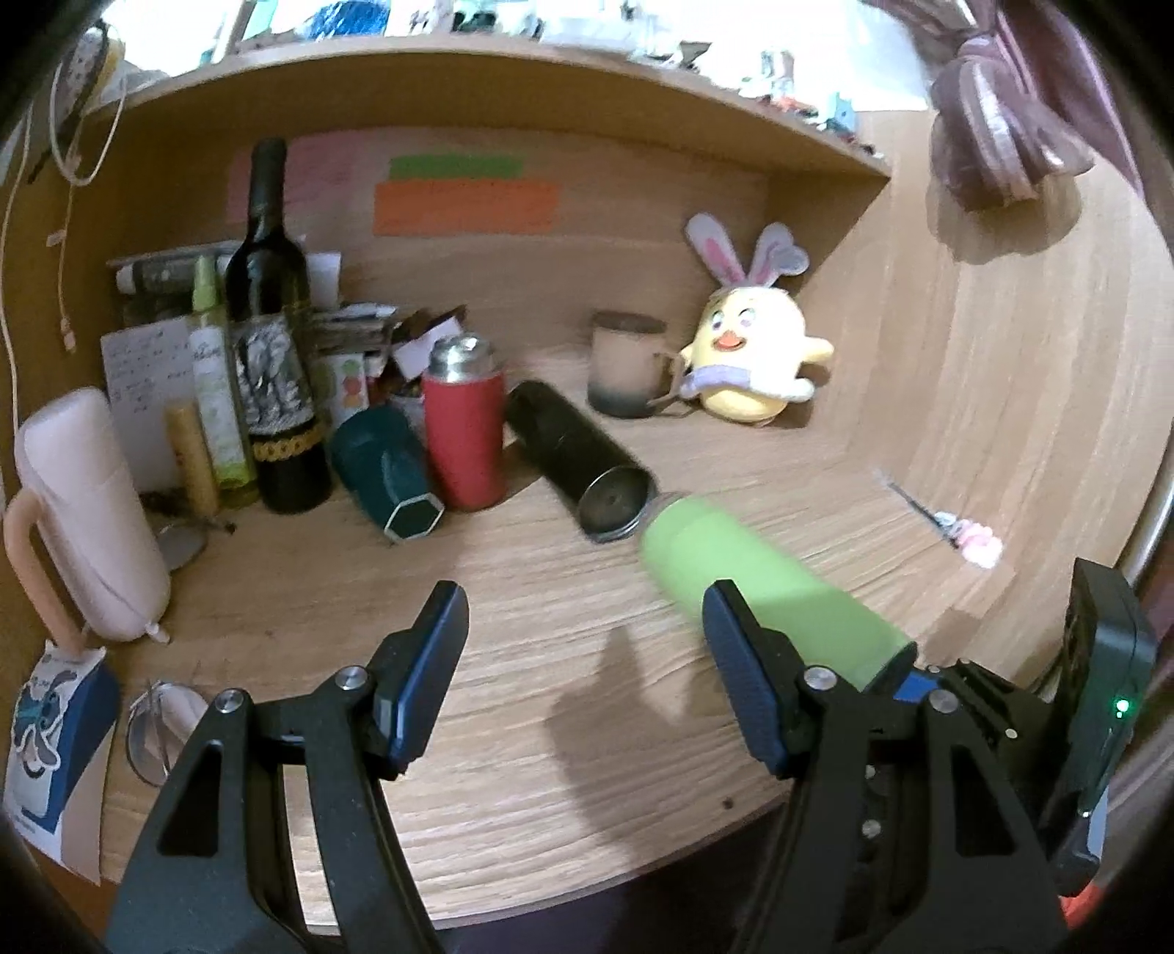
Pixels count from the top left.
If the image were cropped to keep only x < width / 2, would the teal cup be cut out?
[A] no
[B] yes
A
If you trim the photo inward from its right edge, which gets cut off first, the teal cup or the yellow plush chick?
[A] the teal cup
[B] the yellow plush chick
B
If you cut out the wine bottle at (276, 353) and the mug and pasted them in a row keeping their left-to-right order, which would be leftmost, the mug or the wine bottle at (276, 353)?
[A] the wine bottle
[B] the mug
A
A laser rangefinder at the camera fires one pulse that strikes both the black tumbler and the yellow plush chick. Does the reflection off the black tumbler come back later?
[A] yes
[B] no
B
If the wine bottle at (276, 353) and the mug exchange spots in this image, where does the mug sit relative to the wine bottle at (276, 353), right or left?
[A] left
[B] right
A
